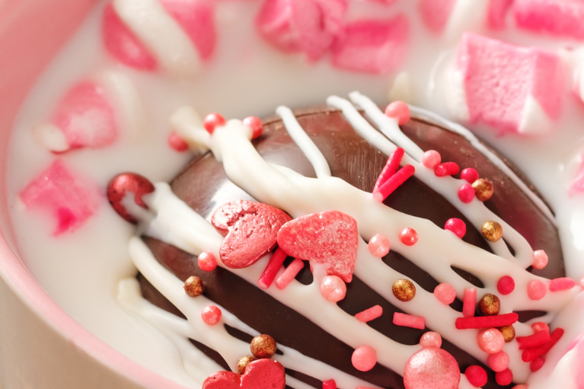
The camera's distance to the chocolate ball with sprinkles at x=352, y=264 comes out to 195 millimetres.
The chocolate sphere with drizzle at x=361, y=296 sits 198 millimetres from the camera.
